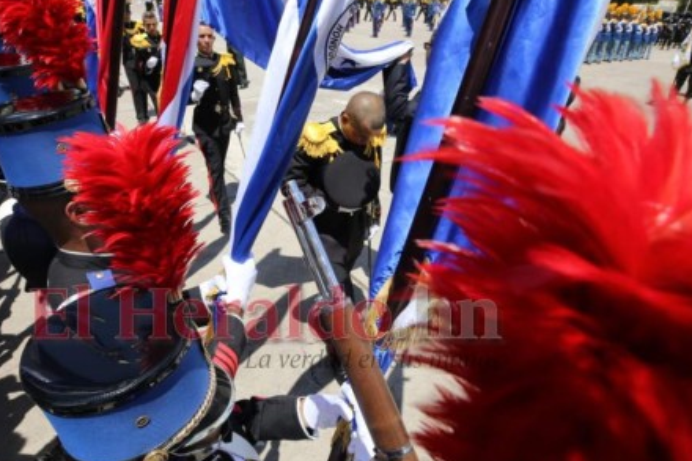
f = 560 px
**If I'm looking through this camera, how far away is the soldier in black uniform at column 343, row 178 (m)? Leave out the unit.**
2.7

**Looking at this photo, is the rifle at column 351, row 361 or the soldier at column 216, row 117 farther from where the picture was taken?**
soldier

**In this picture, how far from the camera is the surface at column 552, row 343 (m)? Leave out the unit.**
0.7

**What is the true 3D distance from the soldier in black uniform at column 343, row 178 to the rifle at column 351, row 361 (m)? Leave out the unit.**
1.5

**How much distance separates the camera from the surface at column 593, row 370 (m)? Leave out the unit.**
0.7

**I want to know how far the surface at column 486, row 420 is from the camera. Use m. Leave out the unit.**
0.8

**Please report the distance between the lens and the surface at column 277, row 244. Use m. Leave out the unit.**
4.3

